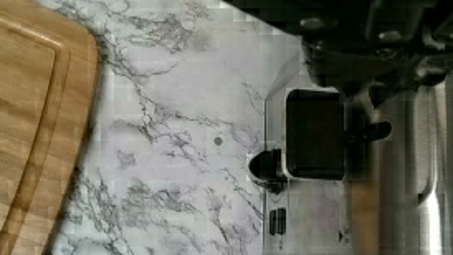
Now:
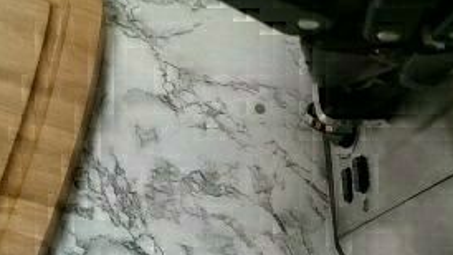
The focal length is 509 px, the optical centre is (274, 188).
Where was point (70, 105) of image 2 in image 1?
[68, 139]
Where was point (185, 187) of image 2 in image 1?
[154, 203]
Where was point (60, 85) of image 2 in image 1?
[61, 122]
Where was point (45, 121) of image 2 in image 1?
[49, 151]
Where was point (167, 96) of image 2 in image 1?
[145, 127]
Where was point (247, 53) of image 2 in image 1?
[212, 93]
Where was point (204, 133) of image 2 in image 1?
[172, 159]
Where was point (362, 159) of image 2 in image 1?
[283, 211]
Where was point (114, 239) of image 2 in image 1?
[97, 241]
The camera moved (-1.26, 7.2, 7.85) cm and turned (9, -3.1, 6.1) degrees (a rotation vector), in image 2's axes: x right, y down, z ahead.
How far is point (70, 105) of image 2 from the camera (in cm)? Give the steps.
Same point in image 1: (68, 139)
Lens distortion: small
Without the rotation = (68, 139) rotated by (-9, 3.1, -6.1) degrees = (100, 239)
Parallax in y = 239 - 105 = 134 px
Pixels from centre = 239 - 188 = 51 px
Depth = (focal length * move down - pixels from centre * move ahead) / parallax = (509 * 7.2 - 51 * 7.85) / 134 = (3664.8 - 400.35) / 134 = 3264.45 / 134 = 24.4 cm
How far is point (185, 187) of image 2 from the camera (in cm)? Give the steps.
Same point in image 1: (154, 203)
Lens distortion: small
Without the rotation = (154, 203) rotated by (-9, 3.1, -6.1) degrees = (187, 295)
Parallax in y = 295 - 187 = 108 px
Pixels from centre = 295 - 188 = 107 px
Depth = (focal length * move down - pixels from centre * move ahead) / parallax = (509 * 7.2 - 107 * 7.85) / 108 = (3664.8 - 839.95) / 108 = 2824.85 / 108 = 26.2 cm
